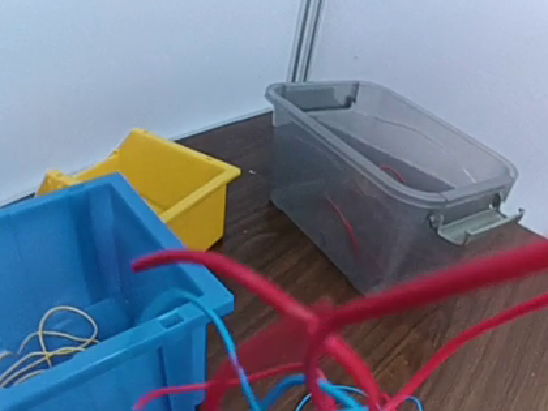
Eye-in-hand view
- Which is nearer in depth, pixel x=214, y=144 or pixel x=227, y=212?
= pixel x=227, y=212
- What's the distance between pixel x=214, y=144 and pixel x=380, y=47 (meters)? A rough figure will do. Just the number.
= 0.31
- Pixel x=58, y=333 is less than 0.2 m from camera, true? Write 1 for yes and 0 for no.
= 0
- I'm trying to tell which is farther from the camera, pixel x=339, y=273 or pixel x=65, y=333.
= pixel x=339, y=273
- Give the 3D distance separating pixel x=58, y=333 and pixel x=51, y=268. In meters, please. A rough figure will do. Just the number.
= 0.05
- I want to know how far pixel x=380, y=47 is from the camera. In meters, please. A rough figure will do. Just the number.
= 0.68
